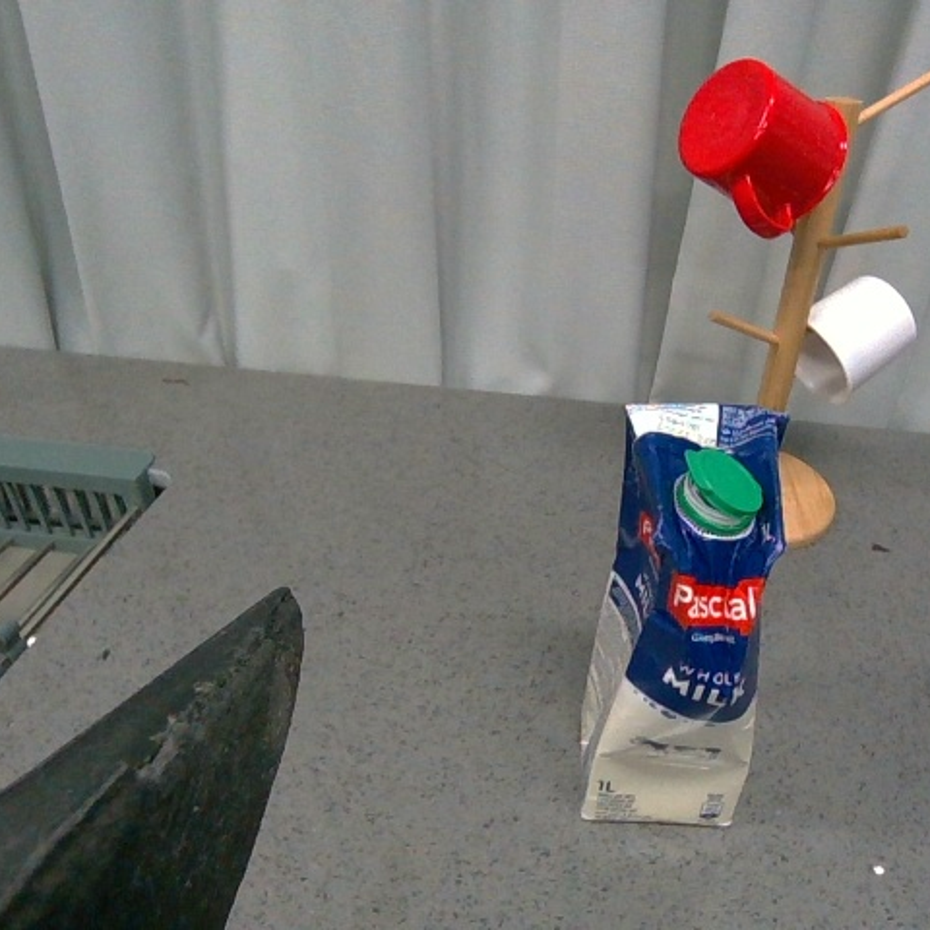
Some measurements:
### I need to point straight at the red cup located at x=764, y=142. How much left/right, how much up/down? Measure in inches. No need to be exact. Digits only. Use signs: + is left and up.
(-4, +1)

### distance from camera to the red cup located at x=764, y=142? Measure in inches. No need to be exact. Digits only.
16

